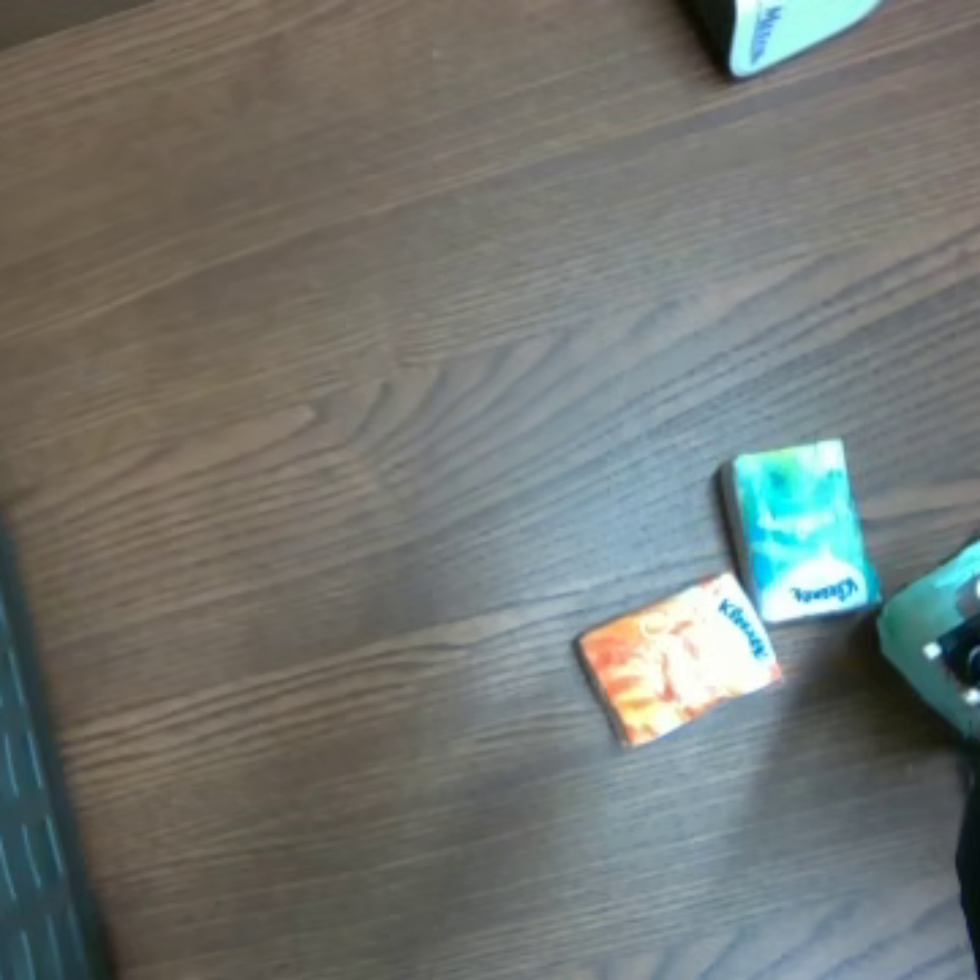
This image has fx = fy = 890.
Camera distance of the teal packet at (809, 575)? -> 37.7 centimeters
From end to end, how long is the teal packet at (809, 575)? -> 7.2 centimeters
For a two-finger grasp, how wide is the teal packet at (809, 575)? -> 5.0 centimeters
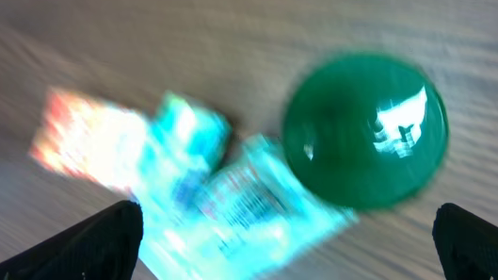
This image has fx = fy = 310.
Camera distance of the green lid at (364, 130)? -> 11.7 centimeters
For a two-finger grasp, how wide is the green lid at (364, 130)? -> 6.2 centimeters
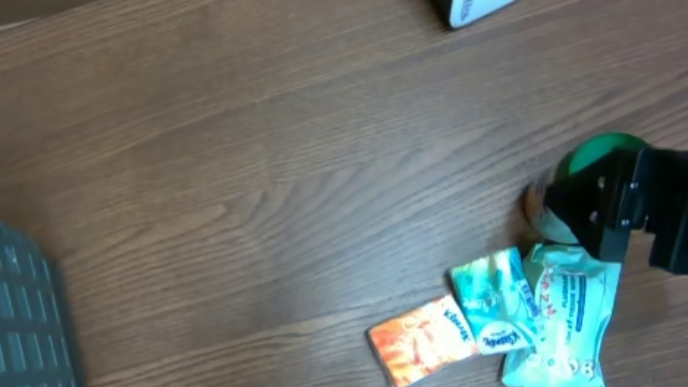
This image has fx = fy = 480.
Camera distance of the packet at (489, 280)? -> 37.7 centimeters
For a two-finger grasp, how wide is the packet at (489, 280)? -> 5.2 centimeters
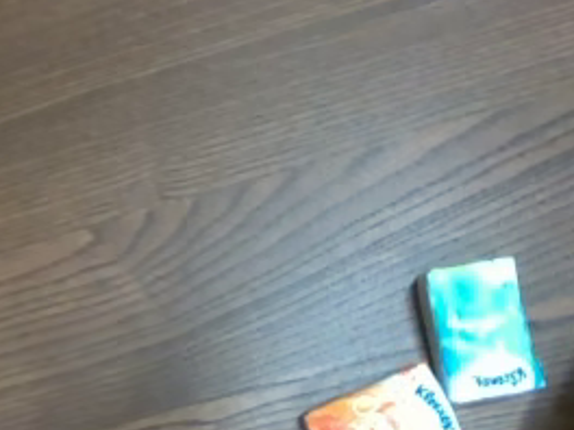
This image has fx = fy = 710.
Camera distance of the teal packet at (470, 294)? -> 38.4 centimeters
